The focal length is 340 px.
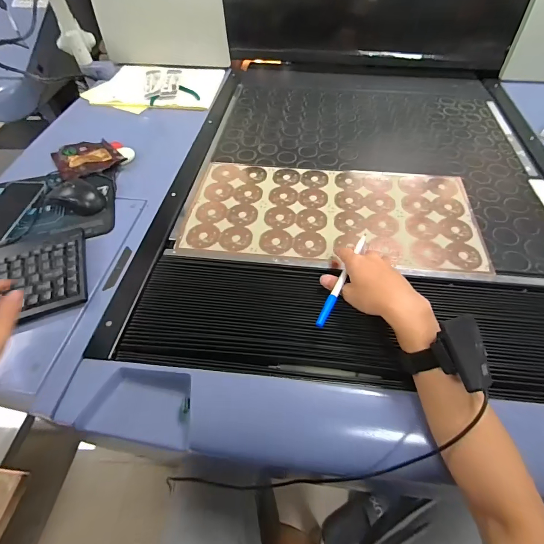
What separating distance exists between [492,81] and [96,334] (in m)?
1.149

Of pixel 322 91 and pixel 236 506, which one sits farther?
pixel 322 91

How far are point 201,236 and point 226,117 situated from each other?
1.310ft

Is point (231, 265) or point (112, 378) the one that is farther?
point (231, 265)

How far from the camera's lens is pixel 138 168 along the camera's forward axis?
702mm

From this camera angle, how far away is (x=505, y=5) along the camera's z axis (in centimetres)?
126.9

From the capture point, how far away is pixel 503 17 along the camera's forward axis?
129.2cm

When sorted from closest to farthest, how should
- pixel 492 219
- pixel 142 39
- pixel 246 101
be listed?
pixel 492 219 < pixel 246 101 < pixel 142 39

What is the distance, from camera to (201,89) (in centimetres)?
90.3

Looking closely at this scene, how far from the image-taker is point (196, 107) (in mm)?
849

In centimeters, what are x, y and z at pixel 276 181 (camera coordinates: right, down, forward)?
(1.0, -18.4, 66.7)

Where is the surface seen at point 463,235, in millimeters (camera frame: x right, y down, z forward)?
(330, -63, 562)

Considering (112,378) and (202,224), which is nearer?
(112,378)

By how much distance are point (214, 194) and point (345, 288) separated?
1.100ft

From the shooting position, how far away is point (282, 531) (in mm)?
650

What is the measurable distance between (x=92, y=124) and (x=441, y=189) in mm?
806

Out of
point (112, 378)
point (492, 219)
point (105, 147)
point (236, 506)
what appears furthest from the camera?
point (105, 147)

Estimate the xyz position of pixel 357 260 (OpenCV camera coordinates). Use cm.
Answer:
(11.4, -1.6, 44.3)

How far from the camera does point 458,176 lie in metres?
0.657

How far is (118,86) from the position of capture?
0.909m

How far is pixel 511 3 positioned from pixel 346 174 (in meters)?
1.334

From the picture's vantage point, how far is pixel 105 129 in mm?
810

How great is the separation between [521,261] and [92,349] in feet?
2.140
